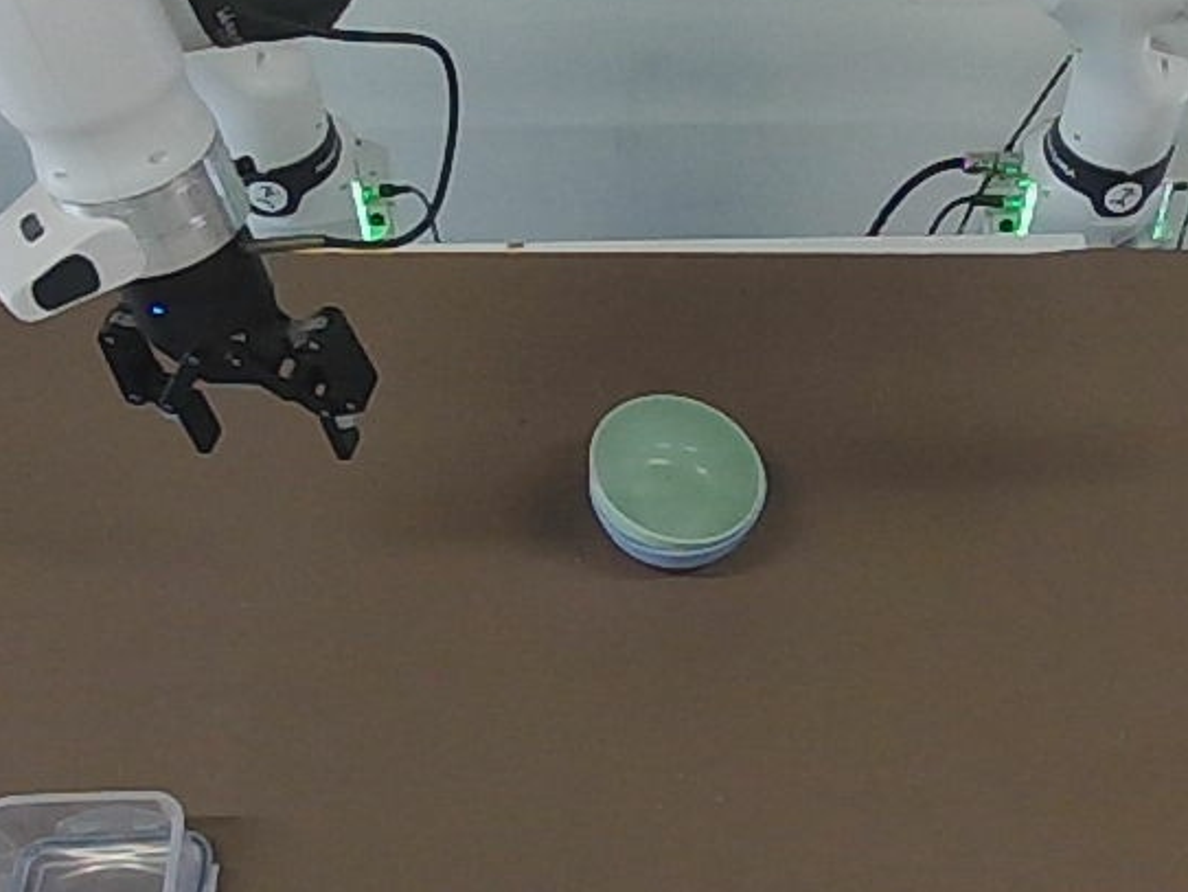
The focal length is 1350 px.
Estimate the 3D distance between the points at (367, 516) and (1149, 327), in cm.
69.9
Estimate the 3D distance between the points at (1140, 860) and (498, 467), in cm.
56.8
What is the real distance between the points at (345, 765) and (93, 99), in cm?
50.0
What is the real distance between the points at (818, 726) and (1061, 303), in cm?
48.8
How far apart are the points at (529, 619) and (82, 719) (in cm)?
32.4
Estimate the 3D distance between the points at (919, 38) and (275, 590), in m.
1.224
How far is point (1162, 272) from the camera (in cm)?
123.9
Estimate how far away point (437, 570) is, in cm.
104.1
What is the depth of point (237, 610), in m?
1.016
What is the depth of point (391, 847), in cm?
91.1
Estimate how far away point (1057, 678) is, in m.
0.995
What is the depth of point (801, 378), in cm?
116.4
